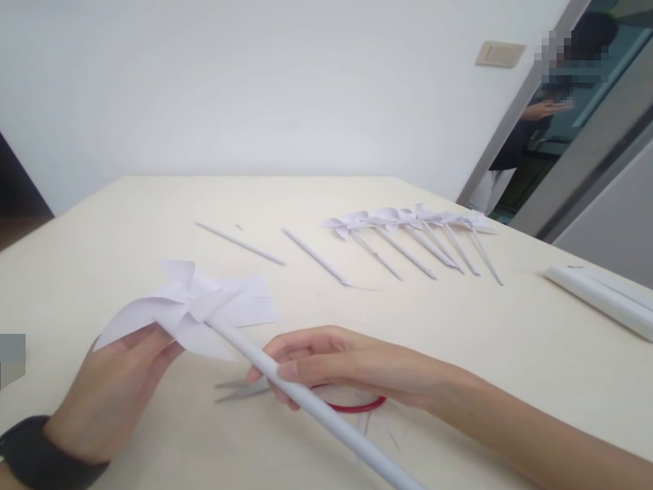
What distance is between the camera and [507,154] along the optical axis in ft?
5.204

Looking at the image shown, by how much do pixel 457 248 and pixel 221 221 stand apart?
0.464 meters

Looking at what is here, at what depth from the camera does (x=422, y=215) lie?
0.623 m

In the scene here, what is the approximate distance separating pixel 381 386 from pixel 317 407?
0.045m

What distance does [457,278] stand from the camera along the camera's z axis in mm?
440

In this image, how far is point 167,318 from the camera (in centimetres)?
18.4

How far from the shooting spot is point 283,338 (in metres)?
0.210

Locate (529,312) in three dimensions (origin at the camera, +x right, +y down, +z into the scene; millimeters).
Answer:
(257, 114, 386)

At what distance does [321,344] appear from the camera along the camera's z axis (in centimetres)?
20.9

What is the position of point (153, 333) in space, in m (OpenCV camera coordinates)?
(-0.128, 0.087, 0.184)

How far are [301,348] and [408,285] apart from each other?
0.237 meters

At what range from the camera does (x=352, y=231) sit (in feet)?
1.771

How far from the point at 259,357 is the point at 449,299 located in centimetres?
29.2

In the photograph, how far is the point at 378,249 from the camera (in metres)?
0.487

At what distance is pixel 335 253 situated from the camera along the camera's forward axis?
1.501 feet

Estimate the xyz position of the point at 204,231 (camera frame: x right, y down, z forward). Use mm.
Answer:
(-232, -36, 467)

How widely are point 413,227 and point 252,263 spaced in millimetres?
366
